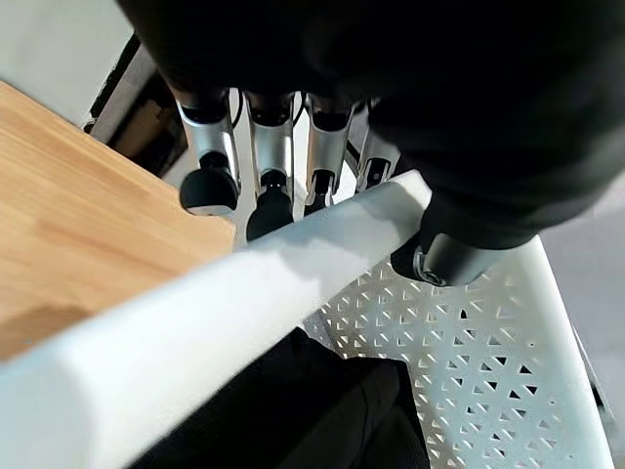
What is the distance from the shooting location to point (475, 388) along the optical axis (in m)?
0.187

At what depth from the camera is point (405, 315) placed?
0.185 metres

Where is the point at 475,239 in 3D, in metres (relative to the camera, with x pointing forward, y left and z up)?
(0.091, -0.047, 0.004)

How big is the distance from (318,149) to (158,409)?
114mm

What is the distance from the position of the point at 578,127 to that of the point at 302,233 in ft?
0.204

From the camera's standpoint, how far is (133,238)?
330 mm

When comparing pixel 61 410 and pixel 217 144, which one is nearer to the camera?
pixel 61 410

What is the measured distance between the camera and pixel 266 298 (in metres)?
0.073

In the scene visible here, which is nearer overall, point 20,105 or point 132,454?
point 132,454

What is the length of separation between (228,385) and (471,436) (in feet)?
0.638

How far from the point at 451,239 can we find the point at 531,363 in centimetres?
11.9

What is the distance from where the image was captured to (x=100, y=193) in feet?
1.048

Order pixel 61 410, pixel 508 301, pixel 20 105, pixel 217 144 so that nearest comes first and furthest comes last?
pixel 61 410
pixel 217 144
pixel 508 301
pixel 20 105

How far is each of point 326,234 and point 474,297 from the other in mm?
114

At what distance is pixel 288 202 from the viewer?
0.140m

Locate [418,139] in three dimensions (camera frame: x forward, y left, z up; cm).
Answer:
(6.5, -2.2, 2.4)

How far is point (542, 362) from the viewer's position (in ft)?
0.532

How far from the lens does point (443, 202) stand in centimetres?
8.6

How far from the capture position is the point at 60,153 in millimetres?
302

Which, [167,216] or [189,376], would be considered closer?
[189,376]

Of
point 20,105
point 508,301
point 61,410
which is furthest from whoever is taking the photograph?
point 20,105

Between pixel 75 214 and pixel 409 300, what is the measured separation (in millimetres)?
316

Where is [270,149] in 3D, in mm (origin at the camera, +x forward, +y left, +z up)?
(133, 21, 45)
